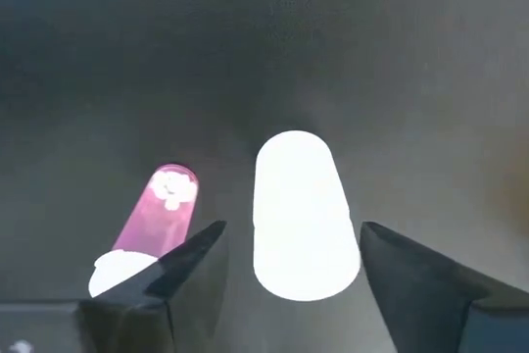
<question>Lateral offset direction of the pink bottle at (156, 221) relative to the TCP: left or right?</question>
<answer>Left.</answer>
<question>find the forward offset of the pink bottle at (156, 221) from the fingertips along the gripper's axis</question>
<answer>1.1 cm.</answer>
<question>how far the white medicine bottle at (301, 226) from gripper fingers</question>
<answer>1.8 cm.</answer>
